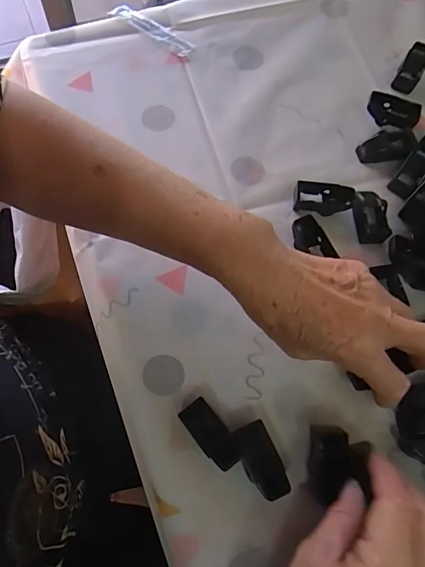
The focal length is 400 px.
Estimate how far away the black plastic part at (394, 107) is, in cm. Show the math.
Opposite edges: (367, 105), (419, 121)
True span ≈ 5.2 cm
Span in the image = √((419 − 367)² + (121 − 105)²) = 54 px
Distance from the camera = focal length × true span ÷ span in the image = 400 × 5.2 ÷ 54 = 38.5 cm
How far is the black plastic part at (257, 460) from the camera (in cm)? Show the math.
Opposite edges: (243, 426), (279, 498)
True span ≈ 5.7 cm
Span in the image = √((279 − 243)² + (498 − 426)²) = 80 px
Distance from the camera = focal length × true span ÷ span in the image = 400 × 5.7 ÷ 80 = 28.5 cm
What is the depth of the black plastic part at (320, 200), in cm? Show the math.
Opposite edges: (294, 195), (353, 201)
True span ≈ 5.3 cm
Span in the image = √((353 − 294)² + (201 − 195)²) = 59 px
Distance from the camera = focal length × true span ÷ span in the image = 400 × 5.3 ÷ 59 = 35.9 cm
